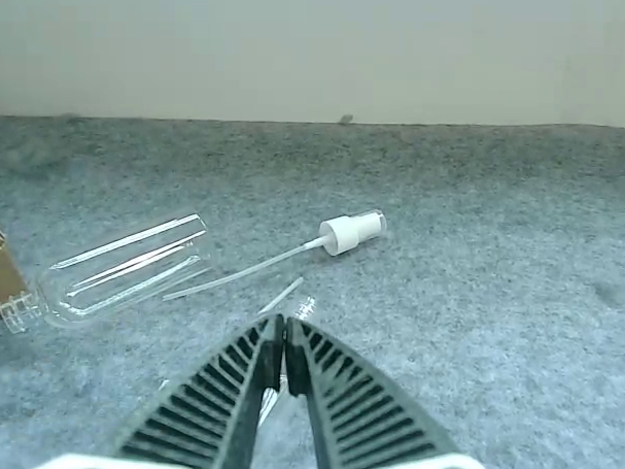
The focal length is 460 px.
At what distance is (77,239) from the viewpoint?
1.037 ft

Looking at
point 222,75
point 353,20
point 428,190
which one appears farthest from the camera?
point 222,75

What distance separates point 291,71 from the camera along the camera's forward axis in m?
0.421

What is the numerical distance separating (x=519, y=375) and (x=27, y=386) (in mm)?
244

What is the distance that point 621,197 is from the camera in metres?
0.350

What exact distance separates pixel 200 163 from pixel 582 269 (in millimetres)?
294

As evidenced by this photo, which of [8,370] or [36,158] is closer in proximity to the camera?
[8,370]

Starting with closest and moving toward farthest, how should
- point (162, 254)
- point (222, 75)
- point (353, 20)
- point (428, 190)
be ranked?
1. point (162, 254)
2. point (428, 190)
3. point (353, 20)
4. point (222, 75)

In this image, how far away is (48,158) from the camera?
399 millimetres

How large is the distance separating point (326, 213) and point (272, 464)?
0.180m

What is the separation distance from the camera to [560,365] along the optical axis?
237 millimetres

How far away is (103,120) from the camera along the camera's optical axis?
453 mm

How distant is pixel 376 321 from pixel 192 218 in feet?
0.510

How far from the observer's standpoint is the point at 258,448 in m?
0.204

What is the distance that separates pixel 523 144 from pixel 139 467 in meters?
0.413

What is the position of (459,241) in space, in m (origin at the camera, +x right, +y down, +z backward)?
(0.099, 0.005, -0.311)

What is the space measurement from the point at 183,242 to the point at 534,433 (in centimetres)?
23.0

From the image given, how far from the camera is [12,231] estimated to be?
32.4 centimetres

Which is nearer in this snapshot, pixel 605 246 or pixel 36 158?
pixel 605 246

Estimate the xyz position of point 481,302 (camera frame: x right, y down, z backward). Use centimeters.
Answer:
(9.8, 4.0, -26.9)

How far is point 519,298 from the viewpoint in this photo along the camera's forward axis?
10.72 inches

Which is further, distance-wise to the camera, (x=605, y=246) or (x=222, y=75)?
(x=222, y=75)

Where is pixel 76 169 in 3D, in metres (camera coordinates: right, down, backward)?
(-0.194, -0.053, -0.385)
